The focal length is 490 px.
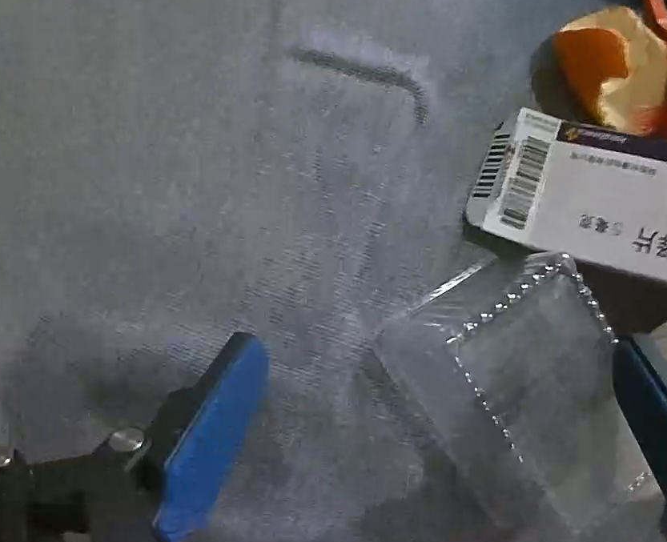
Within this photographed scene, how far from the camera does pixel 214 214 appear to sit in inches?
5.71

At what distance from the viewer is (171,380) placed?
0.14 meters

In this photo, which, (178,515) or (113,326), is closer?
(178,515)

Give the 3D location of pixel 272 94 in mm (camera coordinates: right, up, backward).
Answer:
(-21, 56, -150)

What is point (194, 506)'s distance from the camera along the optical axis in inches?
3.18

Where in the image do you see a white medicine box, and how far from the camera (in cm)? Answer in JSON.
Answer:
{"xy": [661, 218], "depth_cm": 11.8}

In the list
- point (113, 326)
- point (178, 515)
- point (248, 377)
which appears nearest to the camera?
point (178, 515)

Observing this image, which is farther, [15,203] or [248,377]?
[15,203]

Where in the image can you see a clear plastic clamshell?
(509, 379)

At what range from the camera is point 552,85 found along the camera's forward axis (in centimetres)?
15.6

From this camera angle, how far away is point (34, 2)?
5.87 inches

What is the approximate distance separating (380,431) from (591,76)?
0.14m

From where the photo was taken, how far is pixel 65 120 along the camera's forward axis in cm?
14.5

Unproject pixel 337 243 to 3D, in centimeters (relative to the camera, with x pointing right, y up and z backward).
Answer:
(0.1, 0.8, -14.6)

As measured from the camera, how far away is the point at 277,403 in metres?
0.14

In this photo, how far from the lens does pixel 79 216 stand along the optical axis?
0.14 metres

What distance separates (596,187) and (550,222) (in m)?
0.02

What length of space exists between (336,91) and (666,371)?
0.12m

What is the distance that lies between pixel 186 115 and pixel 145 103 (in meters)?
0.02
